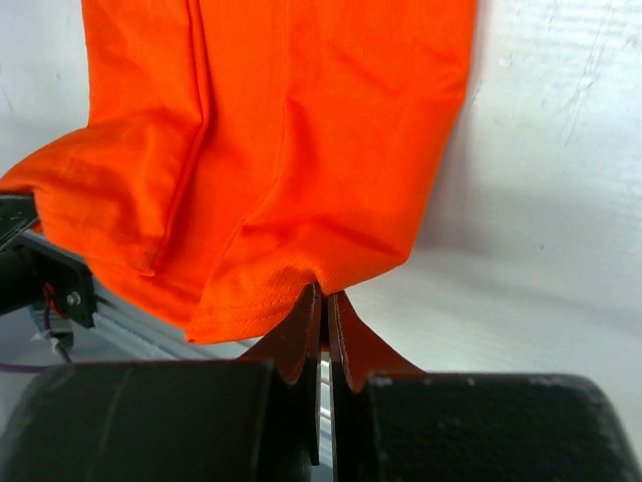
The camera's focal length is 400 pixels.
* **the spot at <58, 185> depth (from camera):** 8.5in
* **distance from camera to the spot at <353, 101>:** 7.5in
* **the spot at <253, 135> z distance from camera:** 9.1in
